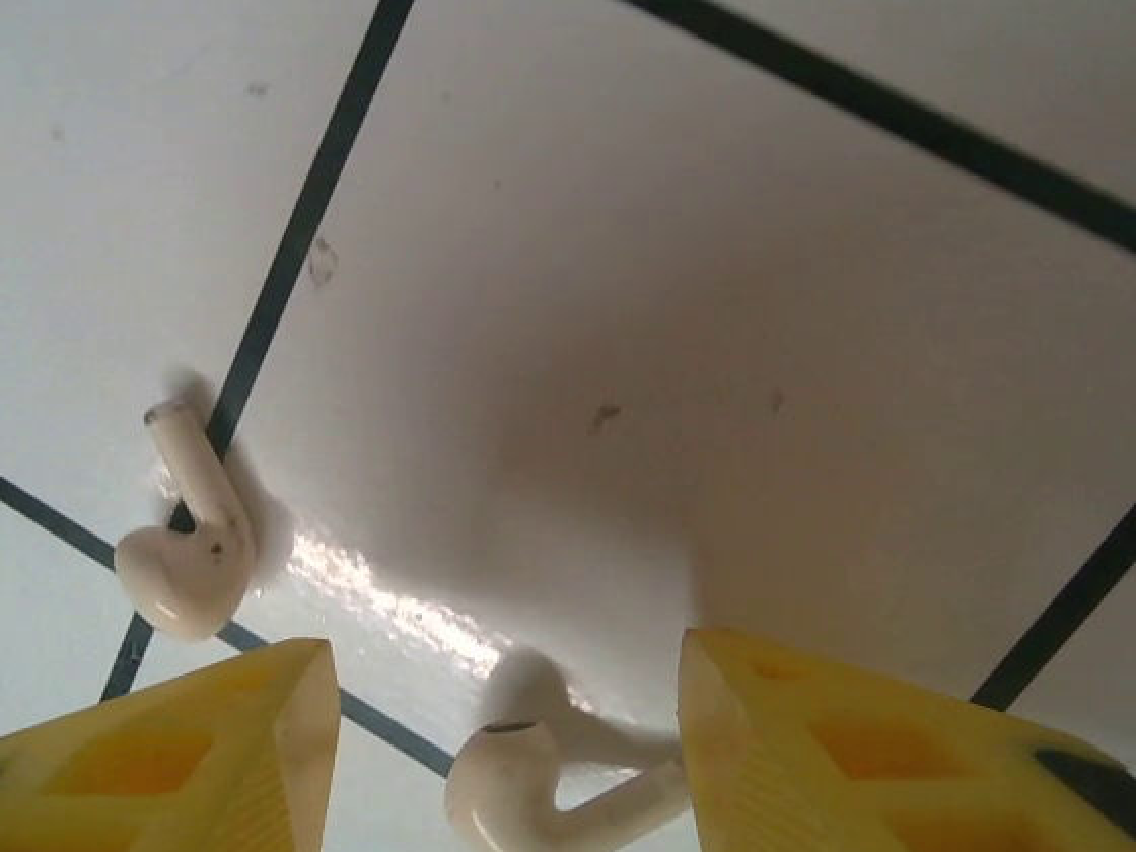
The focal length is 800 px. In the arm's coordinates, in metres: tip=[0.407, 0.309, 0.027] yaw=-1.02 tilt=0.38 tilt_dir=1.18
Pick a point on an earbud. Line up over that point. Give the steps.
Earbud: pixel (183, 579)
Going straight down, the gripper lands at: (524, 626)
Error right in the image ≈ -0.043 m
Error up in the image ≈ 0.008 m
Image right, in the arm's axes = (cos(yaw), sin(yaw)) = (cos(-1.02), sin(-1.02)) = (0.523, -0.852)
Image up, in the arm's axes = (-sin(yaw), cos(yaw)) = (0.852, 0.523)
Move = error right * image right + error up * image up = -0.043 * (0.523, -0.852) + 0.008 * (0.852, 0.523) = (-0.016, 0.041) m
Target = tip + move = (0.407, 0.309) + (-0.016, 0.041) = (0.391, 0.350) m
Distance to move = sqrt((-0.016)^2 + 0.041^2) = 0.044 m
Lined up before the move (within 0.02 m)? 0.044 >= 0.02, so no
